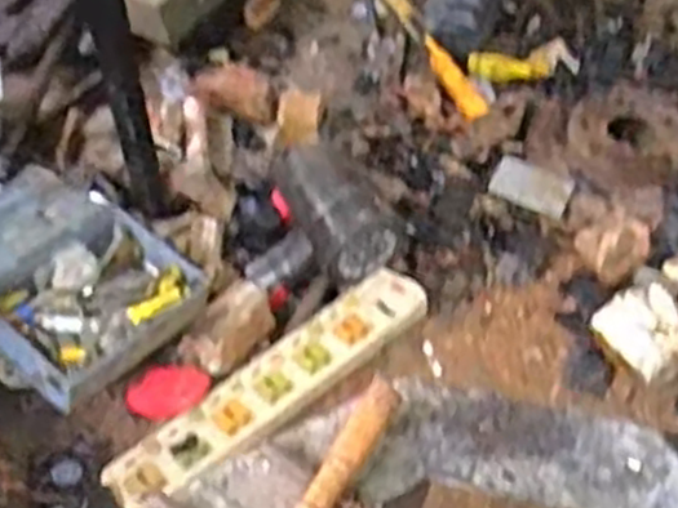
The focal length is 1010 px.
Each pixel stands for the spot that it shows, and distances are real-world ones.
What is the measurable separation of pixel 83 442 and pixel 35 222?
24.9cm

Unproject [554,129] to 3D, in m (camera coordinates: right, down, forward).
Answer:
(0.274, -0.158, 1.309)

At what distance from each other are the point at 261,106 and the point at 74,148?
0.833 feet

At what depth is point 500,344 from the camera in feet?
3.723

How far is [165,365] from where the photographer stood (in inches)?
42.79

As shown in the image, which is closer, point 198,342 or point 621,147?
point 198,342

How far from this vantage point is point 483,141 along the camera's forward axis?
4.254 feet

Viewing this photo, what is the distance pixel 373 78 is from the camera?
1.417 m

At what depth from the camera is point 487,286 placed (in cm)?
118.6

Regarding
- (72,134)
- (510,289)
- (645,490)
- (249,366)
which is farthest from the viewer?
(72,134)

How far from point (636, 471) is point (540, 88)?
2.639 feet

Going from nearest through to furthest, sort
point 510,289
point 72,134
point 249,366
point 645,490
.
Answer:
point 645,490 < point 249,366 < point 510,289 < point 72,134

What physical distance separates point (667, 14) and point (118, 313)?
92.5cm

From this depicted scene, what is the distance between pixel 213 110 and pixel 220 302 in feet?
1.191

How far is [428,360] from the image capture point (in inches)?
43.82

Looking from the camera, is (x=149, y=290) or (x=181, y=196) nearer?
(x=149, y=290)

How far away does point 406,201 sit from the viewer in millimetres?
1256

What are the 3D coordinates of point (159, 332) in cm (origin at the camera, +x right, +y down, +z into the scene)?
(-19.3, 8.4, 107.9)

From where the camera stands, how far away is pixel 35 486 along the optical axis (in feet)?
3.352

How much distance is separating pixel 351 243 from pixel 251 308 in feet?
0.435

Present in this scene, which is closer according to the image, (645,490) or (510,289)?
(645,490)

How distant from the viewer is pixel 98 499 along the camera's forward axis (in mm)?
972

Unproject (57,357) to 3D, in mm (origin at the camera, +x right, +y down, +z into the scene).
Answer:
(-286, 105, 1015)
